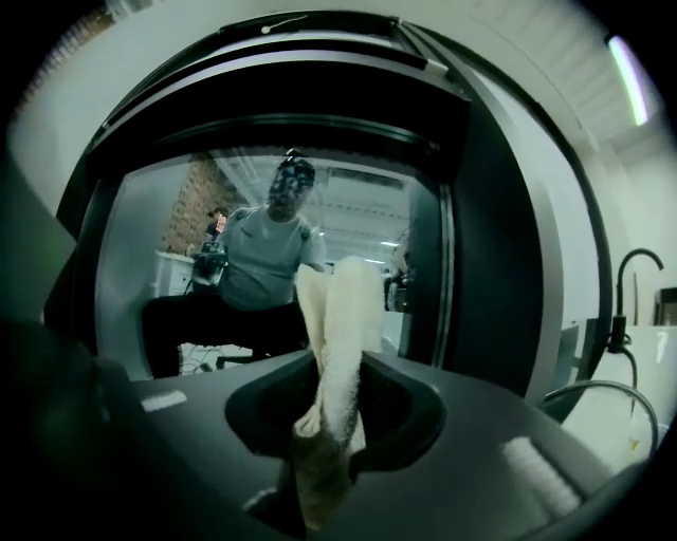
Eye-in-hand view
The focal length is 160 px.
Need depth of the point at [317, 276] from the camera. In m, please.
Roughly 0.100 m.
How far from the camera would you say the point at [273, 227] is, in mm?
Maybe 619 mm.
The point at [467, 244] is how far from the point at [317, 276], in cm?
The distance is about 16.6 cm.
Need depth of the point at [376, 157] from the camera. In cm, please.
Roughly 25.3 cm from the viewpoint.
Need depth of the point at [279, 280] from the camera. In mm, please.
635 mm from the camera.
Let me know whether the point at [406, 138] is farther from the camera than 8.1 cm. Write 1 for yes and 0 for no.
1
